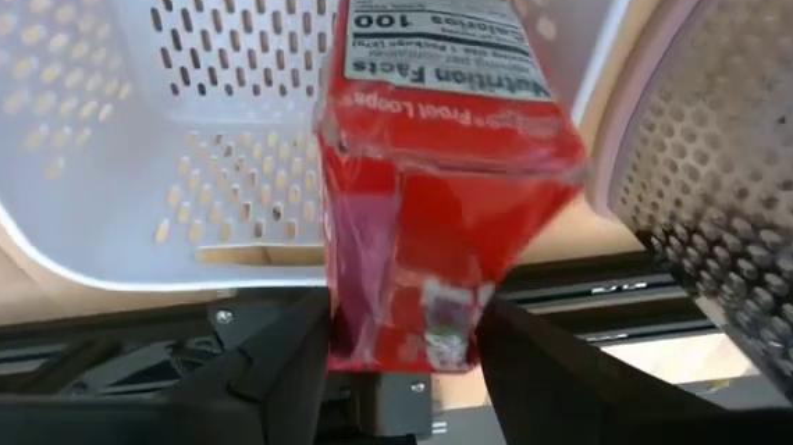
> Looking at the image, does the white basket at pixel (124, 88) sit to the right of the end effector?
No.
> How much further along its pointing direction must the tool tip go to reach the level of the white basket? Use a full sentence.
The forward distance from the fingertips along the tool axis to the white basket is 0.082 m.
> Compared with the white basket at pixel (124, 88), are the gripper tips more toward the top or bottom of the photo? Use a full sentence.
The gripper tips are nearer the bottom of the photo than the white basket at pixel (124, 88).
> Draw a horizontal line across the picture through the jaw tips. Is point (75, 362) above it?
No.
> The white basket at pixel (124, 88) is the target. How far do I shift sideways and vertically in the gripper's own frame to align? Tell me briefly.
Move the gripper 0.103 m left and 0.047 m up.
